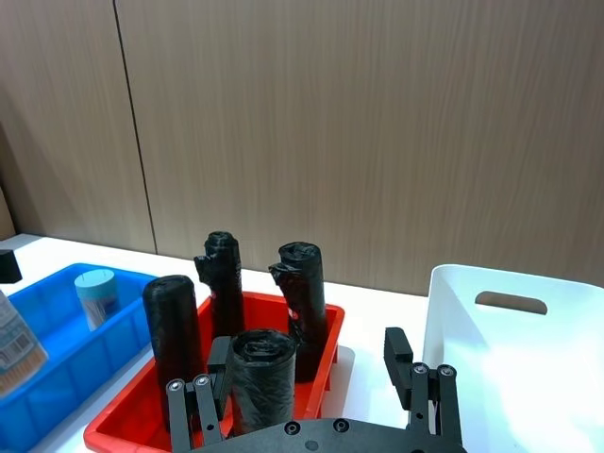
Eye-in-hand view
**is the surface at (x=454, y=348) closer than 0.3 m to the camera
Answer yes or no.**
no

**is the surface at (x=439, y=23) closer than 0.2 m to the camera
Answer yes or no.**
no

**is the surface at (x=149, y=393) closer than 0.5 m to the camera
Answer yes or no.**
yes

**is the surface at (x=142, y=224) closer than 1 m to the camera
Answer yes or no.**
yes

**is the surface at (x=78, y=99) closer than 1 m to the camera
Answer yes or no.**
yes

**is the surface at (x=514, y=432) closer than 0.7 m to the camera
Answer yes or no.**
yes

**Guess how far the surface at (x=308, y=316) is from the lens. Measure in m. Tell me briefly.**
Relative to the camera, the surface at (x=308, y=316) sits at a depth of 0.407 m.

